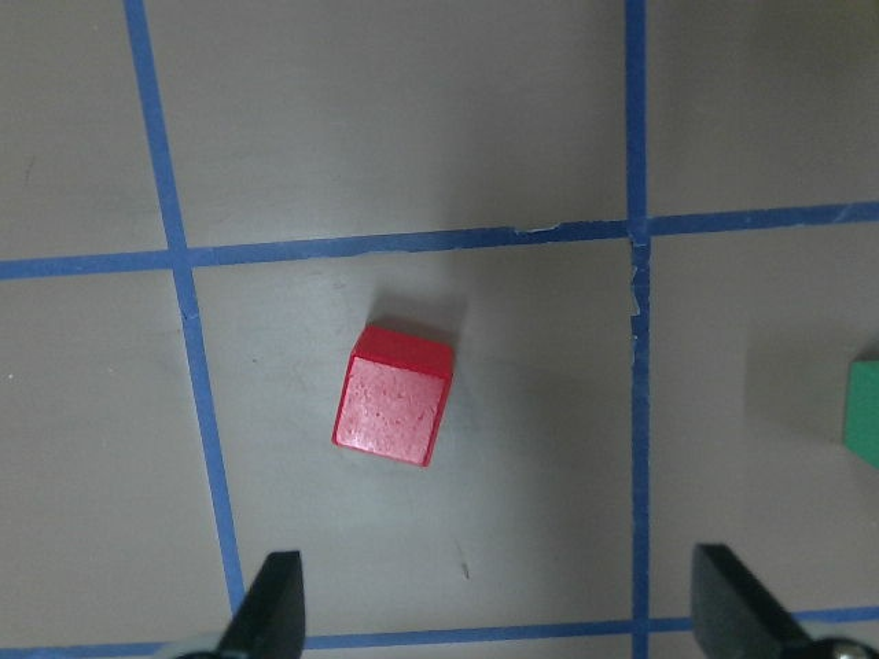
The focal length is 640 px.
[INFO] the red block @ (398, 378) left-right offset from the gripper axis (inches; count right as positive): -1.3
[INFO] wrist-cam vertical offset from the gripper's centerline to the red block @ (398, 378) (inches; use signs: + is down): -0.8
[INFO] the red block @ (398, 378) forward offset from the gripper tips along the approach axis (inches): 5.4
